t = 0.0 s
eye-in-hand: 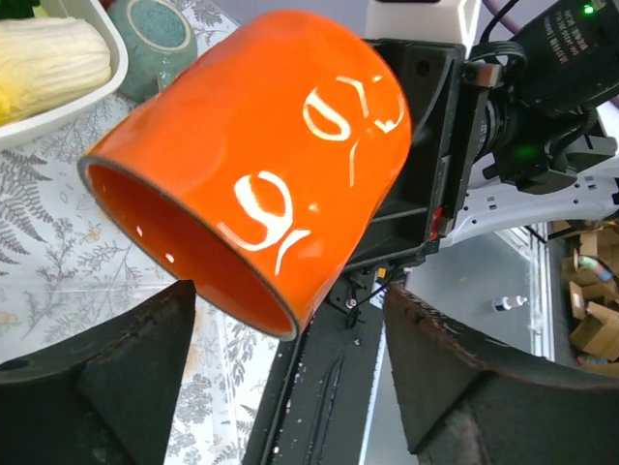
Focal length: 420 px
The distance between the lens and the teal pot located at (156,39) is 17.4 inches.
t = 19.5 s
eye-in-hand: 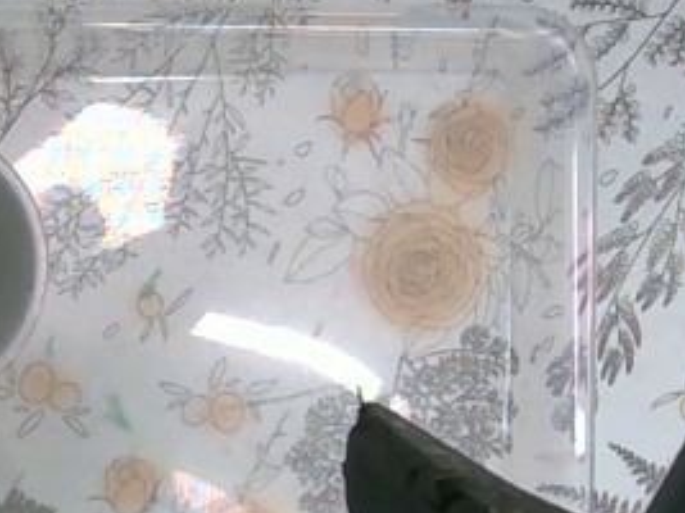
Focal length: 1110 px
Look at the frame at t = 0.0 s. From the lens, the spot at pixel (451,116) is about 7.9 inches away.
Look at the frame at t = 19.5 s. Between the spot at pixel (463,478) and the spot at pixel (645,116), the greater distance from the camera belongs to the spot at pixel (645,116).
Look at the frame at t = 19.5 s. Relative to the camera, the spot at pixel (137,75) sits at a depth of 13.5 inches.
